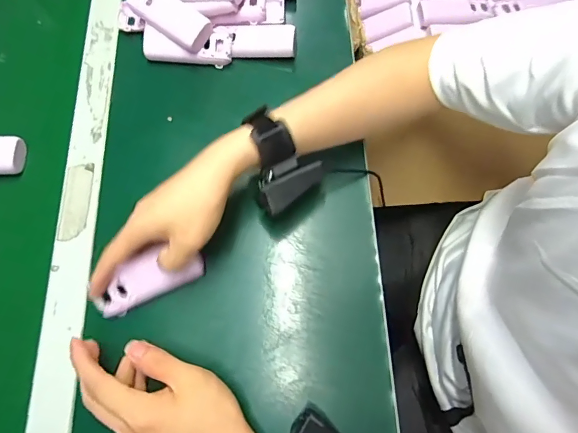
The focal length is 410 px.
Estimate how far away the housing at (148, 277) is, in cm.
39.0
